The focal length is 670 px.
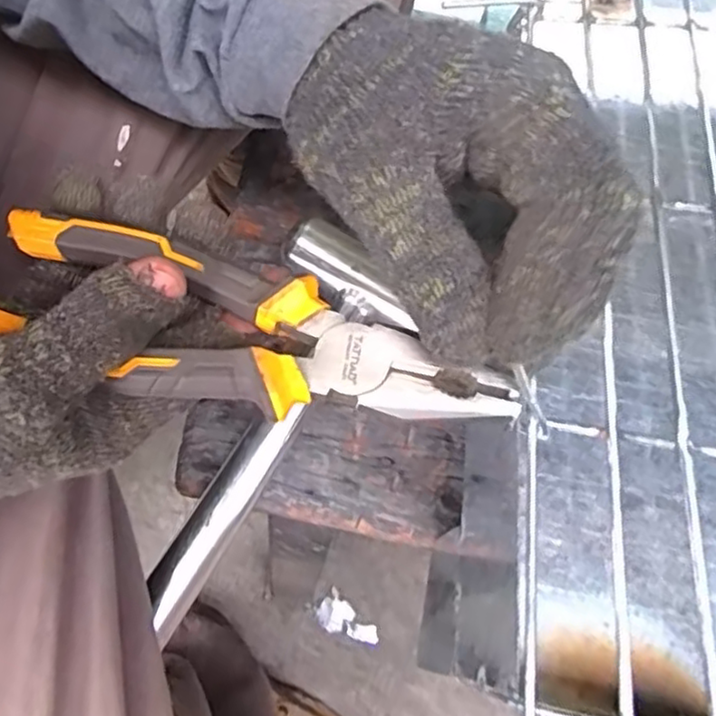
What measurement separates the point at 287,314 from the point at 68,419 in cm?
8.4

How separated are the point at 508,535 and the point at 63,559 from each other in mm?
219

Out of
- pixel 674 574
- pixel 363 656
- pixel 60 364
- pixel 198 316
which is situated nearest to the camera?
pixel 60 364

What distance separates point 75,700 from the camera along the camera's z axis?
0.25 m

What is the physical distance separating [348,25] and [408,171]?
65 millimetres

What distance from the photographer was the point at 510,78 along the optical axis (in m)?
0.20

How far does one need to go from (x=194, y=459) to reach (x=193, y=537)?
1.78 inches

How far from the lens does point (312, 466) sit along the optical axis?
36.6cm

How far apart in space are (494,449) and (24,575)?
0.23 m

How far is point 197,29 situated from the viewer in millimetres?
237

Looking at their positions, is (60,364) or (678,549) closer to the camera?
(60,364)

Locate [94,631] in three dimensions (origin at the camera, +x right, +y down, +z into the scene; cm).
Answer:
(-10.7, 10.8, 27.0)

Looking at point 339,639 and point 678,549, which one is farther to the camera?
point 339,639

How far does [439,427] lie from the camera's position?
37.7 cm

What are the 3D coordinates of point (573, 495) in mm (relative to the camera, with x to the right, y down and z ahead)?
(84, 53, 311)

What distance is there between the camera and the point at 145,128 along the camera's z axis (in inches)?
12.97

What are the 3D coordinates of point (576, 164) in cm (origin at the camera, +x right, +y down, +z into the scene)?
(5.5, -5.2, 18.6)

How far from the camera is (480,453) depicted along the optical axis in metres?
0.38

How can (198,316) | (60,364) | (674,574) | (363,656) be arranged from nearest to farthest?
(60,364), (198,316), (674,574), (363,656)

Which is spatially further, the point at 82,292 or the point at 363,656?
the point at 363,656

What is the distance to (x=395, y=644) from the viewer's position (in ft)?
2.35

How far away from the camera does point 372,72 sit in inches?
8.30

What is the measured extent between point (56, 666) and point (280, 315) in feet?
0.53
